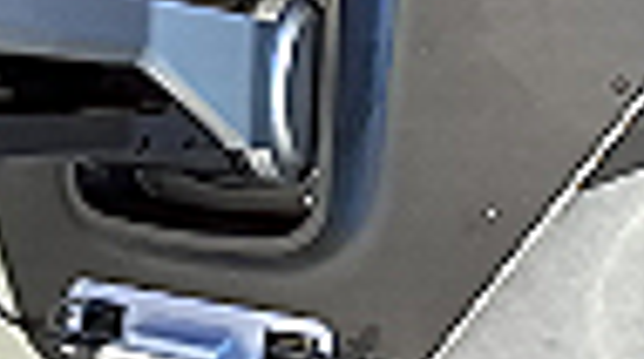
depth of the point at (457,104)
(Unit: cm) Maybe 38.5 cm.
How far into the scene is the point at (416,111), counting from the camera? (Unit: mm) Close to 394 mm.
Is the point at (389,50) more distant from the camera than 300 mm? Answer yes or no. yes
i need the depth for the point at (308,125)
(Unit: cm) Close to 37.4 cm.
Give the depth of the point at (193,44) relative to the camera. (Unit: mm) 315 mm from the camera.
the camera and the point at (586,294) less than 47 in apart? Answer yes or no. yes
